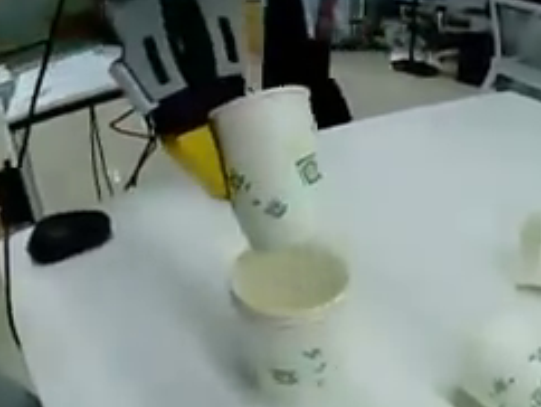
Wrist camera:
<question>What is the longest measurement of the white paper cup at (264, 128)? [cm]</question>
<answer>~8.4 cm</answer>
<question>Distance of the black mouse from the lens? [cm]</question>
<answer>~46.5 cm</answer>
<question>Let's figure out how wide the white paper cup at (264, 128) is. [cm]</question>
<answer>~4.8 cm</answer>
